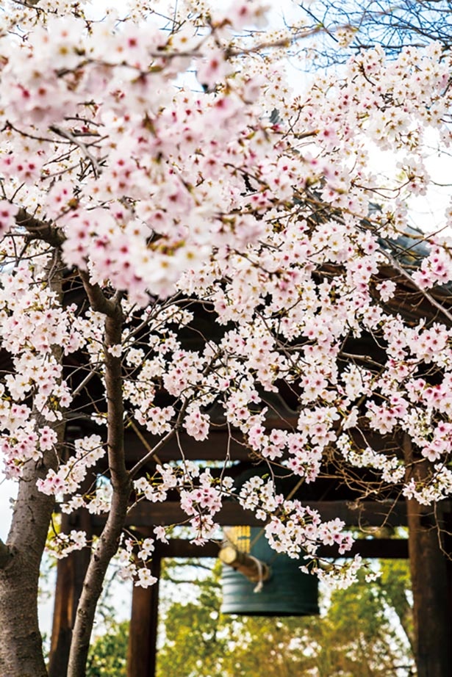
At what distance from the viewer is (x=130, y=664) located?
6.01 m

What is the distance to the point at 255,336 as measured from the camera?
3.18 metres

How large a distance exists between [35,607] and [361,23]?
3.00 metres

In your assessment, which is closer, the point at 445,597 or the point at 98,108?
the point at 98,108

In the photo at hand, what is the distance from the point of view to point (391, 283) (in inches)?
125

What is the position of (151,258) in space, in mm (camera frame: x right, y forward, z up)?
(-129, 1406, 138)

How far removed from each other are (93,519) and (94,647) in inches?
289

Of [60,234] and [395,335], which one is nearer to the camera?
[60,234]

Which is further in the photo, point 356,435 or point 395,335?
point 356,435

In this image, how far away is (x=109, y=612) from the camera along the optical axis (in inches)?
485

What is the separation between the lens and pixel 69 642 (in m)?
4.89

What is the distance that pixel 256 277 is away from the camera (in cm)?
209

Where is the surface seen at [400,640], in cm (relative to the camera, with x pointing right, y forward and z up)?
(252, 1181, -436)

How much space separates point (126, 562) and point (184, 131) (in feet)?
8.24

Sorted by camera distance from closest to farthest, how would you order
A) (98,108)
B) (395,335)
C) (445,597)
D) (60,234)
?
(98,108)
(60,234)
(395,335)
(445,597)

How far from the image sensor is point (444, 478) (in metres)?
3.72

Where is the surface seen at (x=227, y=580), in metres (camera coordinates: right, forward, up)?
(0.01, 5.14, -1.52)

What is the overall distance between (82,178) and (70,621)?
2954 mm

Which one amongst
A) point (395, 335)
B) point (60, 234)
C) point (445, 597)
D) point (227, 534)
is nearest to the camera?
point (60, 234)

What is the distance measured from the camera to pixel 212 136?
171 centimetres

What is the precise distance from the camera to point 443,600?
4.44m

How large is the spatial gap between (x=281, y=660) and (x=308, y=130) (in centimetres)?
962

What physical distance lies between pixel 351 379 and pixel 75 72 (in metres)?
2.05
